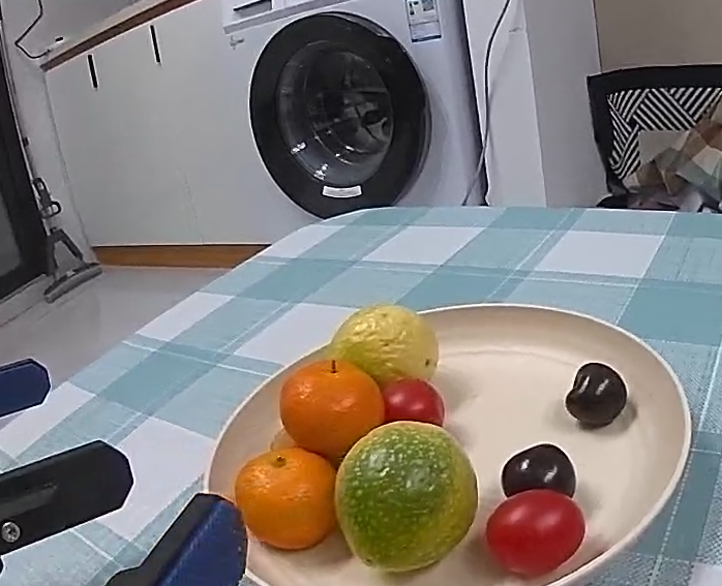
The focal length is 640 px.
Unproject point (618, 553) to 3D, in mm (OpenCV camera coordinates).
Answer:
(72, 76, 163)

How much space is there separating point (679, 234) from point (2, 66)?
247.4 cm

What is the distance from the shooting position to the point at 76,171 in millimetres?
2310

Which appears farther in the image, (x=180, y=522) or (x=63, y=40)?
(x=63, y=40)

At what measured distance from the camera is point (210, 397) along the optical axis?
368mm

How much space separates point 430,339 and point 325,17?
1.154 m

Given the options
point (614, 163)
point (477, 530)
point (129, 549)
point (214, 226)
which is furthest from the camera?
point (214, 226)

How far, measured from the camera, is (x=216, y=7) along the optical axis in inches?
61.26

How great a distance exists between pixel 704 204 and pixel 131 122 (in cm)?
174.0

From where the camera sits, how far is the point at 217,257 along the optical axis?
200.7cm

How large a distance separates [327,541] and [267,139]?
1.356 meters

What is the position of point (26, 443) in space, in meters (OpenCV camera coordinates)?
(-0.227, 0.092, 0.370)

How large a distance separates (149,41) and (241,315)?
162.1cm

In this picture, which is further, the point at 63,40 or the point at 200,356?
the point at 63,40

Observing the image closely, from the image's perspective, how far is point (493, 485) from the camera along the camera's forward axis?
0.784 ft

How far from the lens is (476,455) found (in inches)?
10.14

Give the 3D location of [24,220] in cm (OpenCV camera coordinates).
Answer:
(-135.6, -29.6, 226.2)

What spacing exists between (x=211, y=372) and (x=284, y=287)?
123mm

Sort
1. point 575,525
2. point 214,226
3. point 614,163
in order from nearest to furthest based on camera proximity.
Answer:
point 575,525, point 614,163, point 214,226

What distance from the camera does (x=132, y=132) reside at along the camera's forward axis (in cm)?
199.1

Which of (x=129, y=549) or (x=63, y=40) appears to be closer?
(x=129, y=549)

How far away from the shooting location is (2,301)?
2.217m

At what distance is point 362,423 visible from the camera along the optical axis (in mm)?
243
